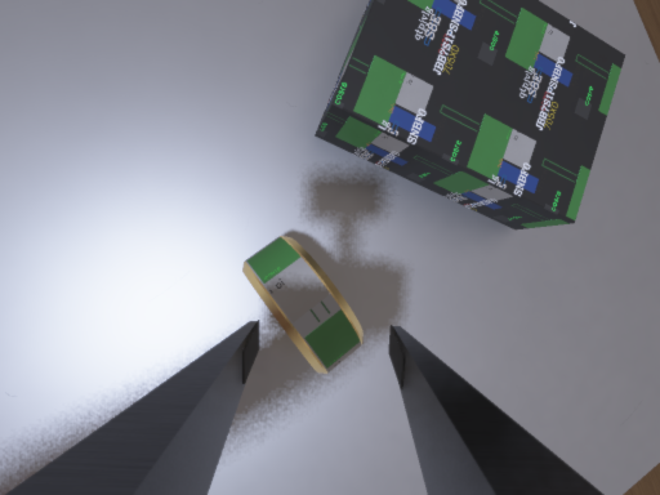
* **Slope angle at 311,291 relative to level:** 13°
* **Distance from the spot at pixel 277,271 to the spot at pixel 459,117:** 155 mm
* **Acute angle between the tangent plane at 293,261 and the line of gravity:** 49°
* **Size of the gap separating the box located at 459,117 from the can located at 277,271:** 83 mm
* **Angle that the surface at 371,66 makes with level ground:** 0°
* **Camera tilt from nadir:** 13°
